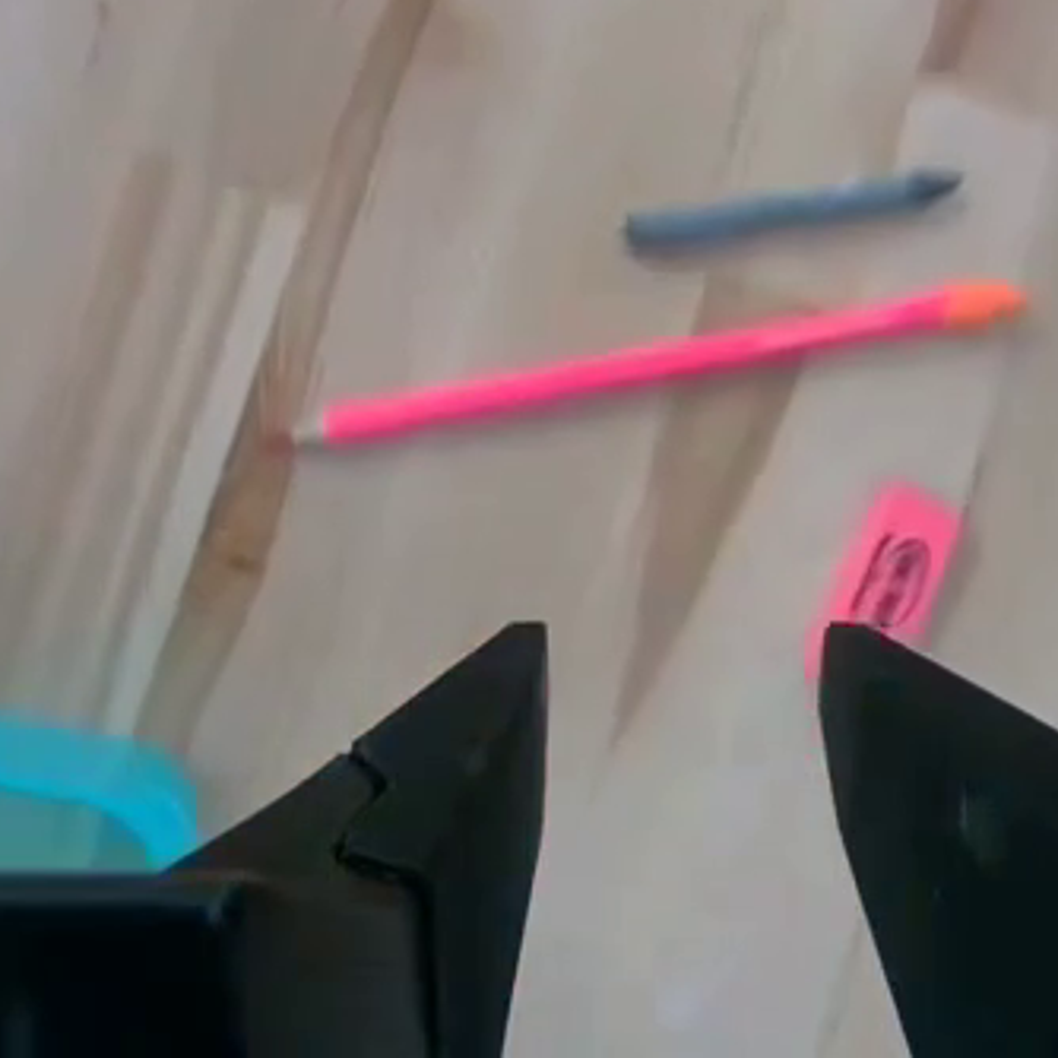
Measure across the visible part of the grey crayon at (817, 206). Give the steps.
True size ≈ 8.9 cm
Endpoints: (625, 237), (957, 185)
Size in pixels = √((957 - 625)² + (237 - 185)²) = 336 px
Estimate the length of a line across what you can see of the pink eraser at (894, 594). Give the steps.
True size ≈ 2.6 cm
Endpoints: (836, 572), (933, 610)
Size in pixels = √((933 - 836)² + (610 - 572)²) = 104 px
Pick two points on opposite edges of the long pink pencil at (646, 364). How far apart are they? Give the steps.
True size ≈ 18.4 cm
Endpoints: (294, 430), (1020, 294)
Size in pixels = √((1020 - 294)² + (430 - 294)²) = 739 px
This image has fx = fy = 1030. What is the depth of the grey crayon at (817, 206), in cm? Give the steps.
Depth = focal length × true size / size in pixels = 1030 × 8.9 / 336 = 27.3 cm
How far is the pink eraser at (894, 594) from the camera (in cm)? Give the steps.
Depth = focal length × true size / size in pixels = 1030 × 2.6 / 104 = 25.8 cm
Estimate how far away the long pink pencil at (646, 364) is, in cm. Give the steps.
Depth = focal length × true size / size in pixels = 1030 × 18.4 / 739 = 25.6 cm
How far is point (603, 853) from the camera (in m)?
0.244
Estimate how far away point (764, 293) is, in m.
0.257
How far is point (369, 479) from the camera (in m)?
0.238
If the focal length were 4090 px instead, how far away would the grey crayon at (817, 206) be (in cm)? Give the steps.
Depth = focal length × true size / size in pixels = 4090 × 8.9 / 336 = 108.3 cm
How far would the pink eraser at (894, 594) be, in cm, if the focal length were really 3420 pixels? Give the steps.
Depth = focal length × true size / size in pixels = 3420 × 2.6 / 104 = 85.5 cm
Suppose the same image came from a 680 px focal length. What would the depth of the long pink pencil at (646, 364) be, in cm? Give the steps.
Depth = focal length × true size / size in pixels = 680 × 18.4 / 739 = 16.9 cm
